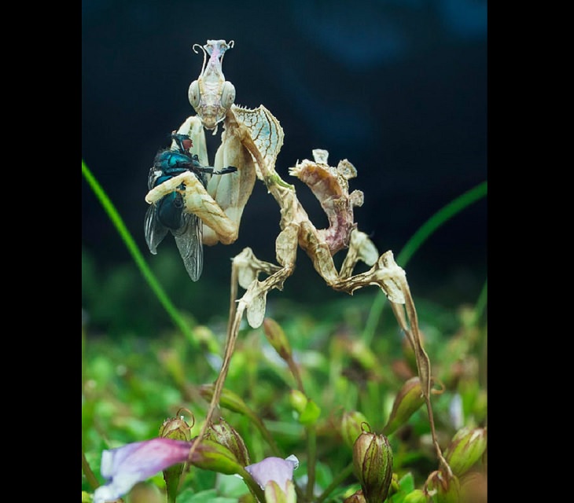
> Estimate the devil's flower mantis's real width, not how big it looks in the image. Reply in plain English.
That'd be about 26 millimetres.
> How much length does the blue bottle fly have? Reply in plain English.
12 millimetres or so.
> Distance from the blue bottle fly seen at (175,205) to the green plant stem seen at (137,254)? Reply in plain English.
~11 millimetres
